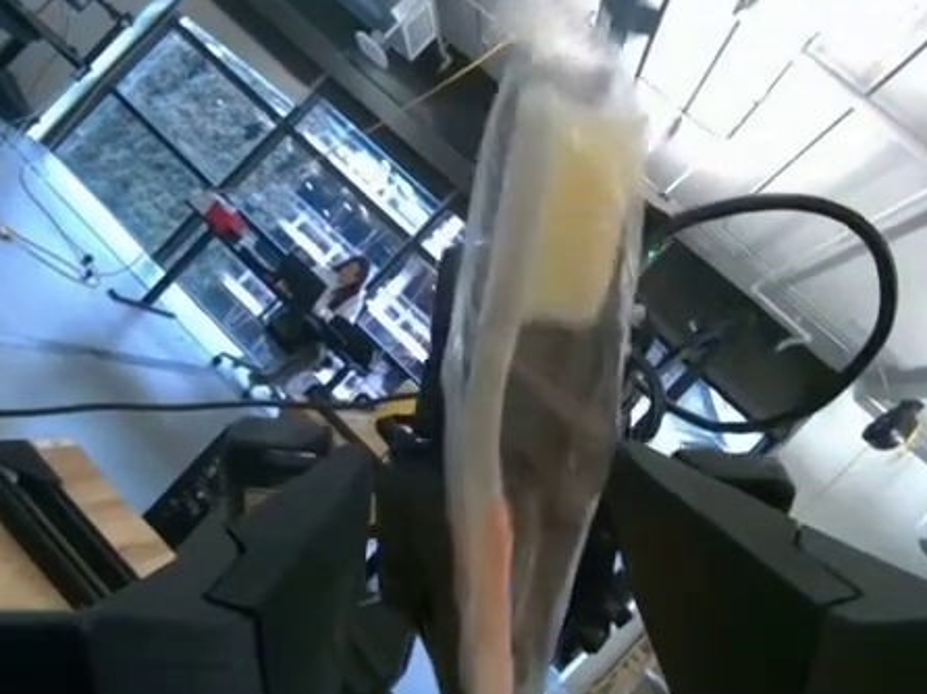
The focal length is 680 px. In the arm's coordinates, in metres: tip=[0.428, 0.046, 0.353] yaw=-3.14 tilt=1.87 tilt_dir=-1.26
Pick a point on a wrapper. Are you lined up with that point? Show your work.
Wrapper: at (545, 289)
Going straight down, the gripper lands at: (476, 481)
Error right in the picture ≈ -0.014 m, after correcting for the viewing angle (in raw pixels, the point is right of the landing spot)
Error up in the picture ≈ -0.017 m, after correcting for the viewing angle (in raw pixels, the point is above the landing spot)
Picture right, in the arm's axes = (cos(yaw), sin(yaw)) = (cos(-3.14), sin(-3.14)) = (-1.000, -0.002)
Picture up, in the arm's axes = (-sin(yaw), cos(yaw)) = (0.002, -1.000)
Move = error right * picture right + error up * picture up = -0.014 * (-1.000, -0.002) + (-0.017) * (0.002, -1.000) = (0.014, 0.017) m
Goal = tip + move = (0.428, 0.046) + (0.014, 0.017) = (0.442, 0.063) m
Length of the move = sqrt(0.014^2 + 0.017^2) = 0.022 m
Lined up (within 0.02 m)? 0.022 >= 0.02, so no
